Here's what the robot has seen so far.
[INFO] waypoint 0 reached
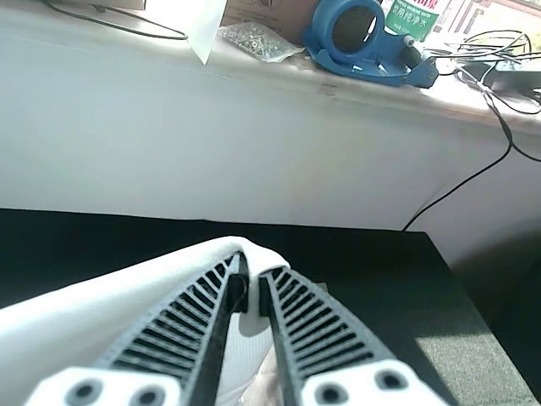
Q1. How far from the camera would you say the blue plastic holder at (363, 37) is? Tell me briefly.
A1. It's roughly 48.5 centimetres from the lens.

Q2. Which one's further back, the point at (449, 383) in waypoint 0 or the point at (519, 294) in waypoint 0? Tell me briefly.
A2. It would be the point at (519, 294) in waypoint 0.

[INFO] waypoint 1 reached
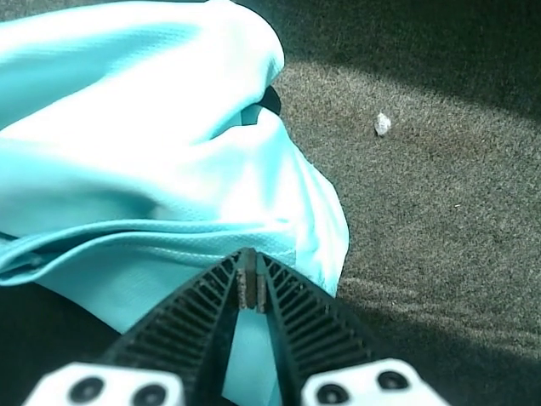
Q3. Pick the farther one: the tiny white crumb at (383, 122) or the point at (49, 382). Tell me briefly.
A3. the tiny white crumb at (383, 122)

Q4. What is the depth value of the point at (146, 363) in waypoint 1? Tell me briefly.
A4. The camera is 8.3 centimetres from the point at (146, 363) in waypoint 1.

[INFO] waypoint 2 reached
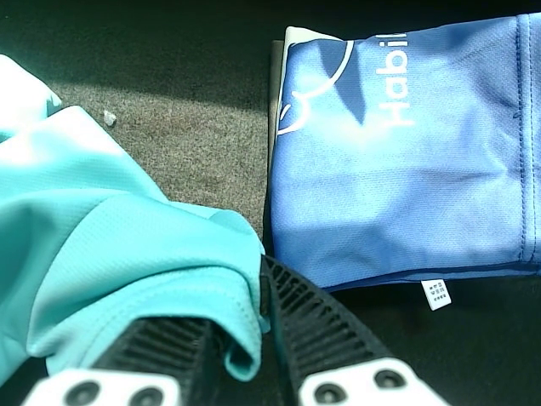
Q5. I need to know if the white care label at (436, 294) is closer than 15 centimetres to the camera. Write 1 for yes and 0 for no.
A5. 0

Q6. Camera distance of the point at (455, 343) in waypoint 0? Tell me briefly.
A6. 53.5 centimetres from the camera.

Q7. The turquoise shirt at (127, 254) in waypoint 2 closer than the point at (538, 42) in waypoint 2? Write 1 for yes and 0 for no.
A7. 1

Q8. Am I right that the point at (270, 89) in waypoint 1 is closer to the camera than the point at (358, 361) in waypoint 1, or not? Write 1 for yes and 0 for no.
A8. 0

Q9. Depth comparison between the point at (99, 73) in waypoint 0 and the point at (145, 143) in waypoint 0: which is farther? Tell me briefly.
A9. The point at (145, 143) in waypoint 0 is further away.

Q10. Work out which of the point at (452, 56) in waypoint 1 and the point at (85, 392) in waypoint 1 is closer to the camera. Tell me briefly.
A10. The nearer one is the point at (85, 392) in waypoint 1.

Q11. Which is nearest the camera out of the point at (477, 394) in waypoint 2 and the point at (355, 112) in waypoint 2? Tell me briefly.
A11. It's the point at (355, 112) in waypoint 2.

